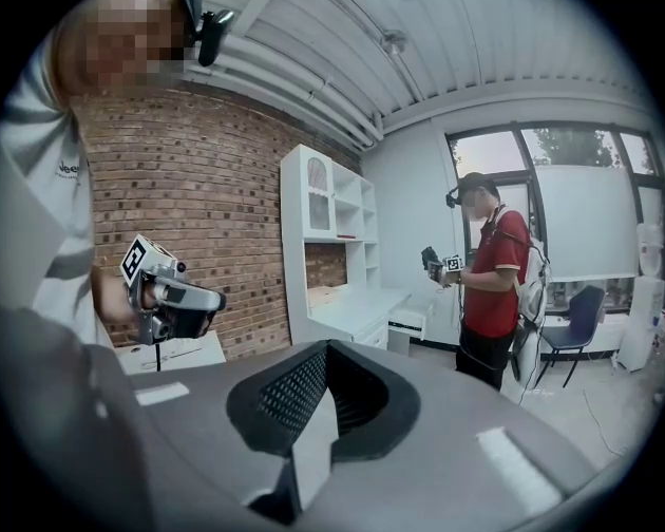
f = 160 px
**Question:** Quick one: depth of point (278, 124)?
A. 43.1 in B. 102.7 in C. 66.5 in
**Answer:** A. 43.1 in

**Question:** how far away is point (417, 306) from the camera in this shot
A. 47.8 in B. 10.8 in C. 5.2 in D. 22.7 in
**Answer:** A. 47.8 in

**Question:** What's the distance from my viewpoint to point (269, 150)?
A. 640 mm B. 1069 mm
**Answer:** B. 1069 mm

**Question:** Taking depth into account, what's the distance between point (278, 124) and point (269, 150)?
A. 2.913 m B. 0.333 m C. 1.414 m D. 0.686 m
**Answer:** B. 0.333 m

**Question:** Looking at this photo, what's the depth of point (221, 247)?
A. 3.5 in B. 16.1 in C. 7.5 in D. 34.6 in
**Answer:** D. 34.6 in

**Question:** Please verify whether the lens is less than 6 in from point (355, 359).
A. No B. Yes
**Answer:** B. Yes

